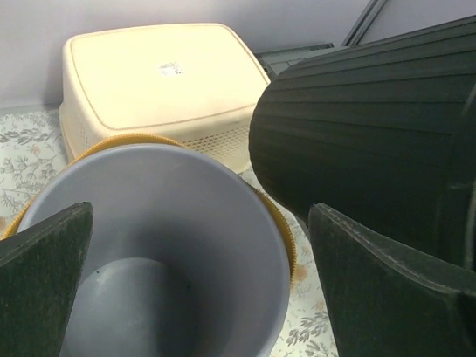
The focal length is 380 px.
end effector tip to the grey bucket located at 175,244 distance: 13.2in.
